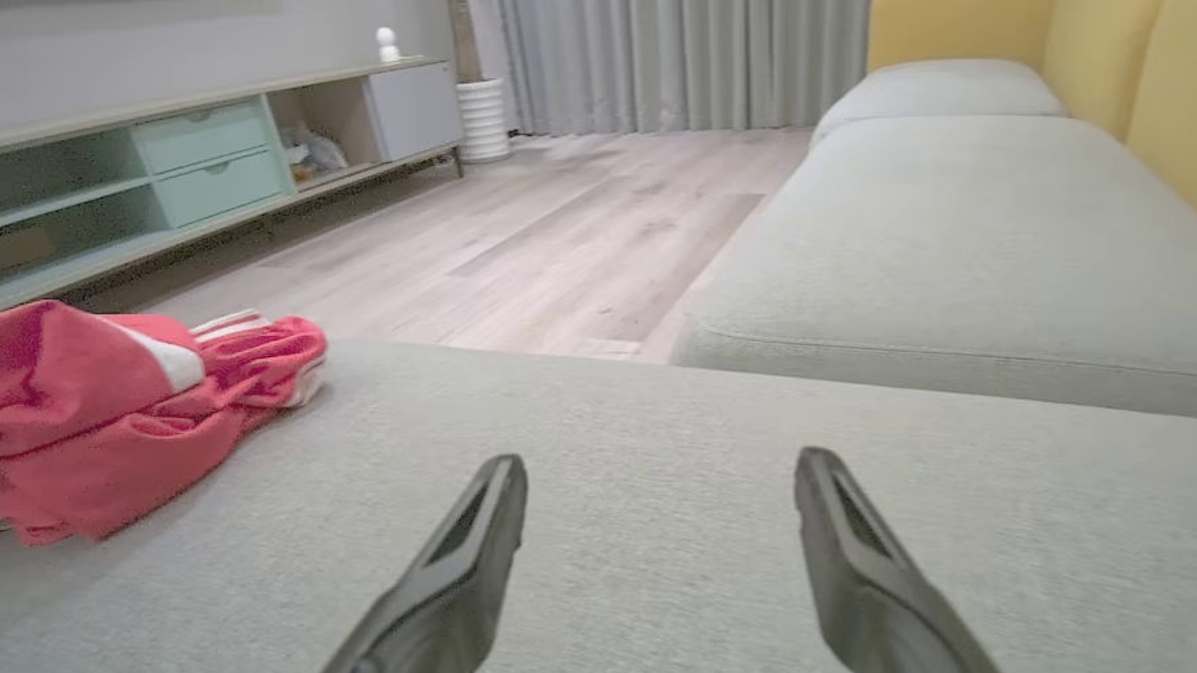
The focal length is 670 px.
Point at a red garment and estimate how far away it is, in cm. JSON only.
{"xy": [58, 412], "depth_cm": 33.7}
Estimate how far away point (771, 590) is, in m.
0.282
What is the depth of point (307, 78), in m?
2.322
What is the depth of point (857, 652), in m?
0.082
